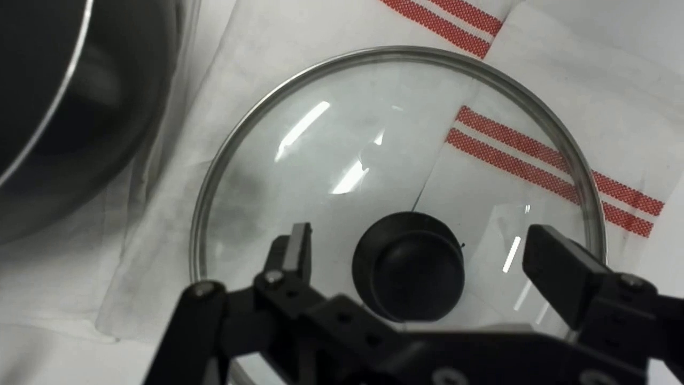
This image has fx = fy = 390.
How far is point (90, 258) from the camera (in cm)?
24.3
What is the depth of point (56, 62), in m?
0.238
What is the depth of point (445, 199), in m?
0.249
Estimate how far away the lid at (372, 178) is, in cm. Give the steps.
Real span ≈ 24.3 cm
Endpoints: (223, 144), (603, 232)
Span in the image = sqrt((603 - 223)^2 + (232 - 144)^2) = 390 px
Distance from the camera = focal length * real span / span in the image = 390 * 24.3 / 390 = 24.3 cm
